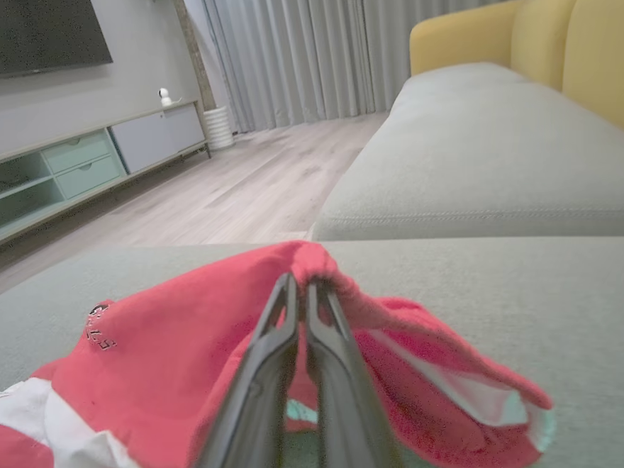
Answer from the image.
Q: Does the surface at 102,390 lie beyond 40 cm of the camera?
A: no
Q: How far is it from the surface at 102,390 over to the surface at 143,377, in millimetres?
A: 34 mm
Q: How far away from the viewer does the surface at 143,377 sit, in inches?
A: 7.8 in
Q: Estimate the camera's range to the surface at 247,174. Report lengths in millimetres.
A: 2337 mm
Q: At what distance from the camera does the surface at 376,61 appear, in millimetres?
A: 3325 mm
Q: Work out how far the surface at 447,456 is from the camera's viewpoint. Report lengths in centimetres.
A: 15.8 cm
